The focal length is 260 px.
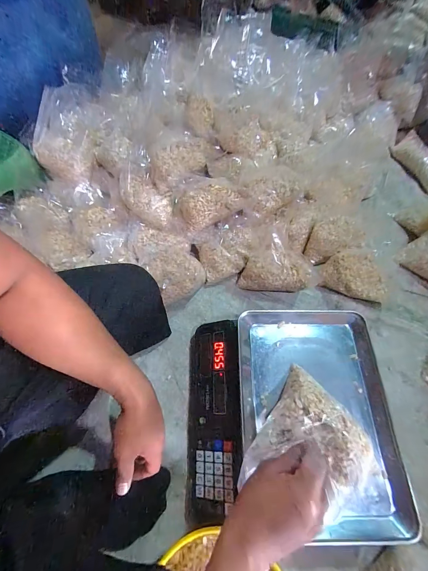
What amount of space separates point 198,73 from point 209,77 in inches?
1.61

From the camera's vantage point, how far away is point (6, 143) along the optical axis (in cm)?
60.5

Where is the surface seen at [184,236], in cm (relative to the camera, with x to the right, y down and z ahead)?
(-6.9, -11.4, 60.1)

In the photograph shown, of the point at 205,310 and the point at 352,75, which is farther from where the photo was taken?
the point at 352,75

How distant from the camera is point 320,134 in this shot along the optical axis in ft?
2.513

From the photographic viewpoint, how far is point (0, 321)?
316 millimetres

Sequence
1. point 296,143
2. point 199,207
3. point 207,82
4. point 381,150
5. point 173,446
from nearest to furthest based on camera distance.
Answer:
point 173,446 < point 199,207 < point 296,143 < point 381,150 < point 207,82

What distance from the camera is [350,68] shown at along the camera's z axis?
88.7cm

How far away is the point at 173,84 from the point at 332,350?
2.608ft

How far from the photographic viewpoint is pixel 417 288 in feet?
2.090

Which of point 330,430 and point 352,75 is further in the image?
point 352,75

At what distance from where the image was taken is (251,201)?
0.577 meters

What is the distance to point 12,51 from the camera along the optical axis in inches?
22.90

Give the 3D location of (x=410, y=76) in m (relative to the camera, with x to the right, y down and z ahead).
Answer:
(0.622, -0.661, 0.822)

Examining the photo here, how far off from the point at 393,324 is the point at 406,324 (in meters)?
0.031

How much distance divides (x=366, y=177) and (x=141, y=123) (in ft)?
1.916

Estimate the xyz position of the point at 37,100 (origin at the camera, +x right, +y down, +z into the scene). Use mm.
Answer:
(-428, -447, 628)

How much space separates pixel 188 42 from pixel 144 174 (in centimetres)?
49.8

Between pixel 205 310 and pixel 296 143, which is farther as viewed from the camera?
pixel 296 143

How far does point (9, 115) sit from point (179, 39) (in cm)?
52.4

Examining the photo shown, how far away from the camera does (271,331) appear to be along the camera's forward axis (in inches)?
18.88

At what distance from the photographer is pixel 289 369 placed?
456mm

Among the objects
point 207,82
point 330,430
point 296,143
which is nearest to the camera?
point 330,430
